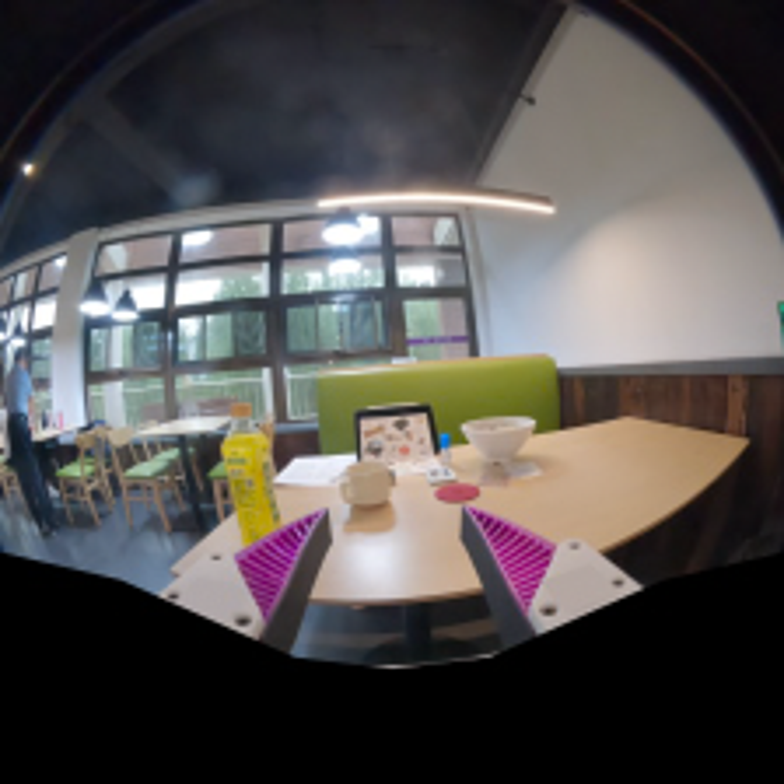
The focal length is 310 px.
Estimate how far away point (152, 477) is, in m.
1.578
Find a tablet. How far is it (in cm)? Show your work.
Position in the image: (400, 432)
Edge pixels: (359, 438), (435, 429)
Apparent size = √((435 − 359)² + (438 − 429)²) = 77 px
Actual size ≈ 24.3 cm
Depth = focal length × actual size ÷ apparent size = 310 × 24.3 ÷ 77 = 97.8 cm
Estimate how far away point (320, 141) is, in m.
2.069
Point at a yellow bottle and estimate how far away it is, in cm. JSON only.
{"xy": [246, 449], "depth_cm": 37.5}
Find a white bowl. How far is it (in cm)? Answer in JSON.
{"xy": [495, 439], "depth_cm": 71.2}
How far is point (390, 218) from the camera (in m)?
3.406
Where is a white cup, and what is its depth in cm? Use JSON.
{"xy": [362, 484], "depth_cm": 54.1}
